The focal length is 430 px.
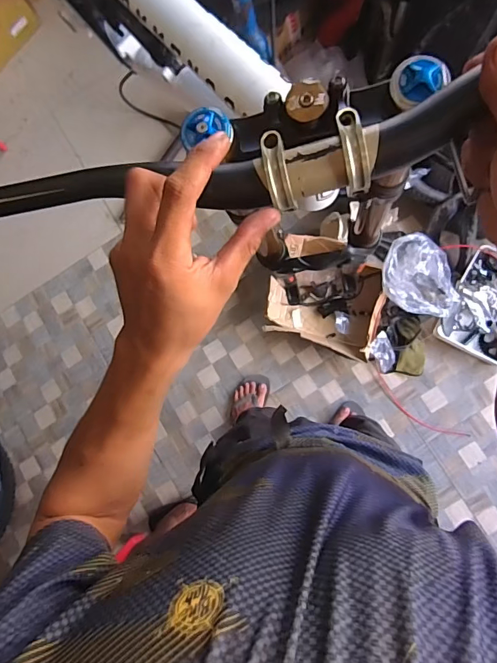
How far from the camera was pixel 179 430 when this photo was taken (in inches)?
58.69

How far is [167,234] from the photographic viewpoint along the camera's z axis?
0.831 ft

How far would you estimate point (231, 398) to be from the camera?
148.1cm

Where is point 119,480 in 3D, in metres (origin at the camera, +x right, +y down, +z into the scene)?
(-0.113, 0.130, 0.372)

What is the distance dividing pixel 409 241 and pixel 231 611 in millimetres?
1153

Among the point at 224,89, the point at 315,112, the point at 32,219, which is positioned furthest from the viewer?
the point at 32,219

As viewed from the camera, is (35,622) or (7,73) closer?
(35,622)

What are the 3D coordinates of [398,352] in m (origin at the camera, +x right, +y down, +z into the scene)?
(0.492, 0.068, 1.402)

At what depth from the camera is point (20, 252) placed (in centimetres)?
172.6

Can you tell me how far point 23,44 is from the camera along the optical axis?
67.00 inches

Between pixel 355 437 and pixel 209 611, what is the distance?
43.1 cm

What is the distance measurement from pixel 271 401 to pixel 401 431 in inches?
17.24

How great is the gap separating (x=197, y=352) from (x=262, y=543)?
1265 mm

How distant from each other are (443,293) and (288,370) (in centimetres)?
54.7

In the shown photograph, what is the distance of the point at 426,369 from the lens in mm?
1403

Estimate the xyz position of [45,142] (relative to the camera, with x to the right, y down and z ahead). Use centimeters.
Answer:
(-79.2, -73.8, 166.5)

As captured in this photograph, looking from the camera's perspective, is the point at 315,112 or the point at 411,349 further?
the point at 411,349

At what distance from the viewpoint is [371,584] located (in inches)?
9.32

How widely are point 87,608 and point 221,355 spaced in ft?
4.136

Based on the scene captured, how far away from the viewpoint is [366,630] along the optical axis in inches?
8.23

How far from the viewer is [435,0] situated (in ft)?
3.498

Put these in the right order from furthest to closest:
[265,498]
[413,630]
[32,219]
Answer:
[32,219] > [265,498] > [413,630]

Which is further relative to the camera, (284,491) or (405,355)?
(405,355)
